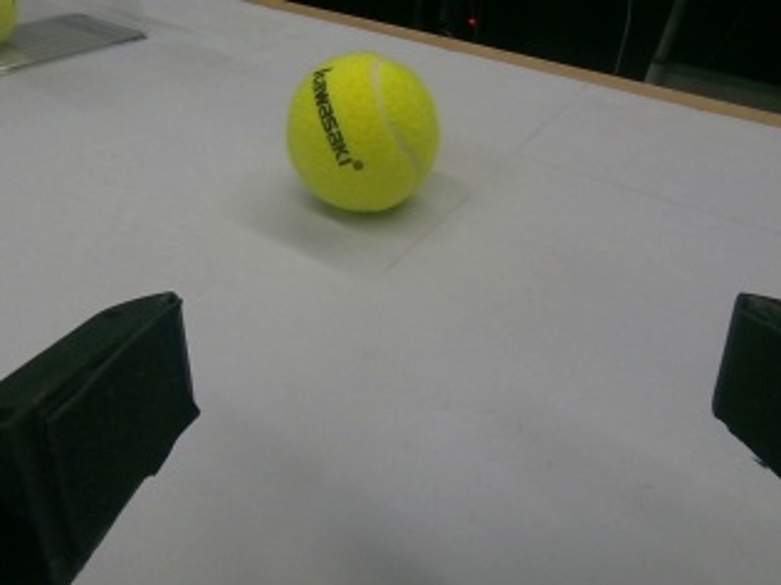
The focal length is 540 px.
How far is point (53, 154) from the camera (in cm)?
27.1
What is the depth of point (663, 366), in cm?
18.5
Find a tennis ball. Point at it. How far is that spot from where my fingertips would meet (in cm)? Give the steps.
Where the fingertips would meet: at (449, 327), depth ≈ 11.2 cm
Tennis ball: at (362, 112), depth ≈ 19.9 cm
Forward = object depth − fingertip depth = 19.9 − 11.2 = 8.7 cm
Right of the fingertips ≈ -2.5 cm
Down from the fingertips ≈ -7.5 cm
Straight-line distance = √(forward² + right² + down²) = √(8.7² + (-2.5)² + (-7.5)²) = 11.8 cm
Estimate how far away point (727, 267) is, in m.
0.231
